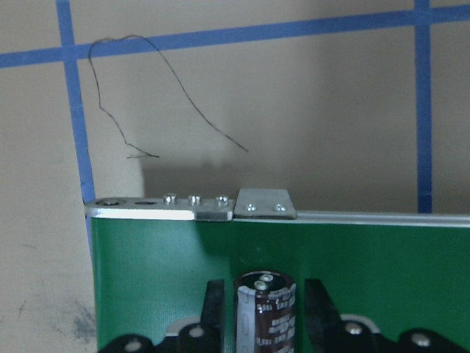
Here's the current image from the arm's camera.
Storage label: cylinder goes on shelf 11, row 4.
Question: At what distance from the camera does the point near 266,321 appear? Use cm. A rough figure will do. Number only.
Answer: 15

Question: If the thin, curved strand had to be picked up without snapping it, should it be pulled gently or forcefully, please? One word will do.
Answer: Gently

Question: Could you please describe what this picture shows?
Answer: A dark cylinder with a shiny top stands between black gripper fingers over a green surface with a metal edge, while a thin dark strand lies on a pale surface marked with blue lines.

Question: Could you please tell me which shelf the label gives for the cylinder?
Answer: Shelf 11

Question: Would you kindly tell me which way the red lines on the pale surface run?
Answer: The lines on the pale surface are blue, not red.

